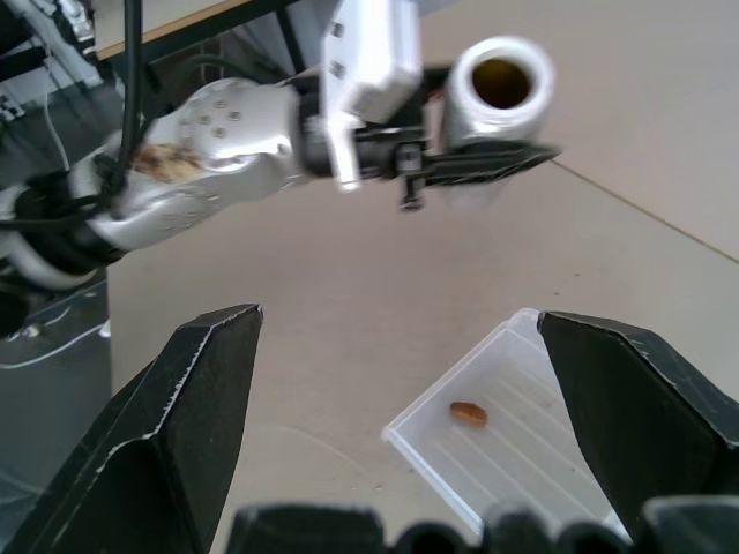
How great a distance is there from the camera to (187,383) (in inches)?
2.57

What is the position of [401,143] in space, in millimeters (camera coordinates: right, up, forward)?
(16, 61, 205)

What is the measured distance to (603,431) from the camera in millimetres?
79

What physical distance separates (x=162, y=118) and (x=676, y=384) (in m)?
0.264

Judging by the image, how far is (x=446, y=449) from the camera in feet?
0.801

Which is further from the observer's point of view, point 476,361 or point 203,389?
point 476,361

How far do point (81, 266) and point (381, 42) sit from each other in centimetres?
22.7

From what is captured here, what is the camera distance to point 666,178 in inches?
13.64

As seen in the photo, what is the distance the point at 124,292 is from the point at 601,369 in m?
0.402

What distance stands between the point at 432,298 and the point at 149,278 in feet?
0.819

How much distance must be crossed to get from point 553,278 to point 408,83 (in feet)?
0.613

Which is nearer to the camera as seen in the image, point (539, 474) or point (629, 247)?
point (539, 474)

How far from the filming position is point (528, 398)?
254 mm

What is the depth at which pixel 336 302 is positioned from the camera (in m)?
0.335

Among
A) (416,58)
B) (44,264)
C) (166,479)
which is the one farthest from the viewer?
(44,264)

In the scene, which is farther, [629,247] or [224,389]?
[629,247]

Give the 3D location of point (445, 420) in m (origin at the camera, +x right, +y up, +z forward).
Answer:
(0.045, -0.080, 0.255)

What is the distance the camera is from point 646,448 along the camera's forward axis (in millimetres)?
69

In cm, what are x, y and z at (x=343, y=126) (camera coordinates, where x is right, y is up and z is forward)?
(-1.0, 6.8, 20.3)

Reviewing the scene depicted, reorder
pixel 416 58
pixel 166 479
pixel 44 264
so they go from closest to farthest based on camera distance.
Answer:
pixel 166 479
pixel 416 58
pixel 44 264

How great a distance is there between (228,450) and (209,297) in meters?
0.305

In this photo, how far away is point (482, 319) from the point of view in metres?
0.297

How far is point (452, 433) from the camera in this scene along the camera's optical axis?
24.9cm
